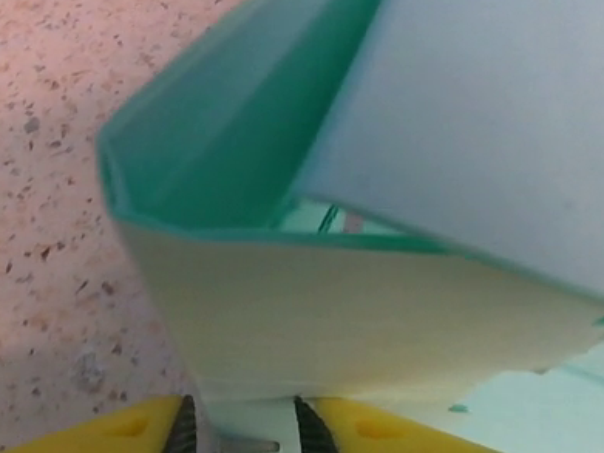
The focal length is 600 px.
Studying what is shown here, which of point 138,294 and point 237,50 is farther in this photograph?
point 138,294

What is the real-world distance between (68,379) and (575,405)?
0.353ft

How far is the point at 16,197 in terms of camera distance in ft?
0.485

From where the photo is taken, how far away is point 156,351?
0.133m

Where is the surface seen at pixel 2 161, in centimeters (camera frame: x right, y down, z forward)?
(-8.0, -1.7, 15.2)

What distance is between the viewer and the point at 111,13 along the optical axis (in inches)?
6.98

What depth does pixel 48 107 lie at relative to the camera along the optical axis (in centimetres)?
16.1

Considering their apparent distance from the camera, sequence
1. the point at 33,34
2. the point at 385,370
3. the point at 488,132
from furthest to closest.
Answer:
the point at 33,34 > the point at 385,370 > the point at 488,132

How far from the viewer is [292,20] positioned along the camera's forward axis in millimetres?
51

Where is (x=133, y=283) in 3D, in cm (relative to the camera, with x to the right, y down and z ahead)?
(-4.0, 1.3, 13.9)

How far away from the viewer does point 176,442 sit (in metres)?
0.075

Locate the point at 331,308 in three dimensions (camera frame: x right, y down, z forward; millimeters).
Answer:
(2, 7, 54)

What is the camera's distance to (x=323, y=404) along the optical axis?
8.6 centimetres

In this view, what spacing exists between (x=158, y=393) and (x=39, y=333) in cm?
3.1

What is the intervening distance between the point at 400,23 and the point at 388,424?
54 millimetres

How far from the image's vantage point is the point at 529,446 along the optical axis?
0.127m

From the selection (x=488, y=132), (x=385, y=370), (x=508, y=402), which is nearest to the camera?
(x=488, y=132)

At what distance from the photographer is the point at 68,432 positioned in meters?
0.074

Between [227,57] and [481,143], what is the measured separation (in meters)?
0.021

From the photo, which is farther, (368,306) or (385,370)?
(385,370)

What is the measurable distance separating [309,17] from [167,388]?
0.323 ft

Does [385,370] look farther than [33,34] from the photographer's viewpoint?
No
